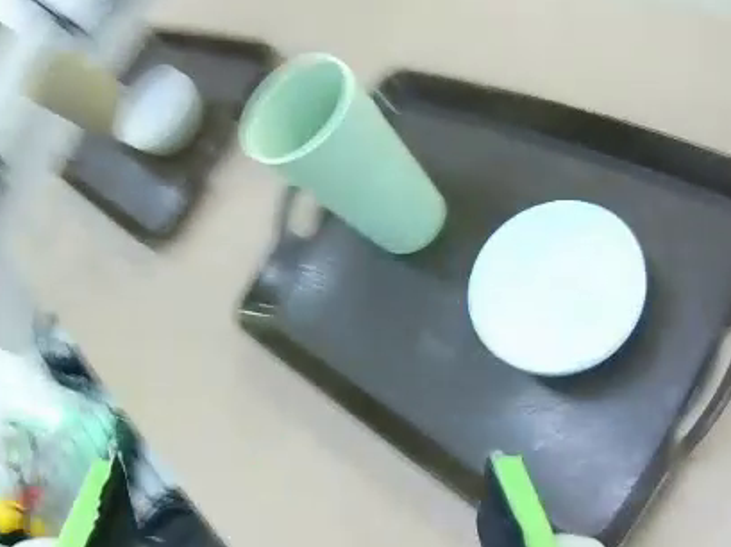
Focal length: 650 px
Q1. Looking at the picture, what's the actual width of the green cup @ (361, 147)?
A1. 7.2 centimeters.

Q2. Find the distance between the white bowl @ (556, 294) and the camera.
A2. 38.4 centimeters.

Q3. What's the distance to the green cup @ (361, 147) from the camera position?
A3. 41.0 centimeters.

